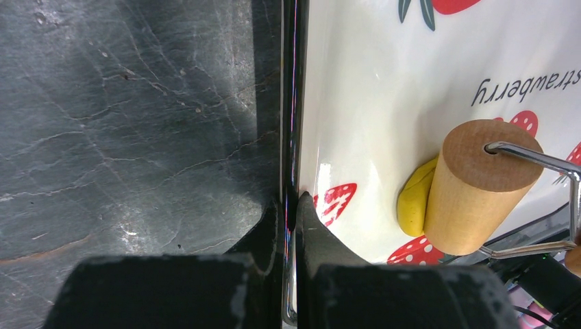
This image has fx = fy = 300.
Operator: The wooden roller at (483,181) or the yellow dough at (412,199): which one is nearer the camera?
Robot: The wooden roller.
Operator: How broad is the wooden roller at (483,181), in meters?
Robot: 0.044 meters.
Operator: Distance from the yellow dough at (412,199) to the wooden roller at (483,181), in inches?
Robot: 2.4 inches.
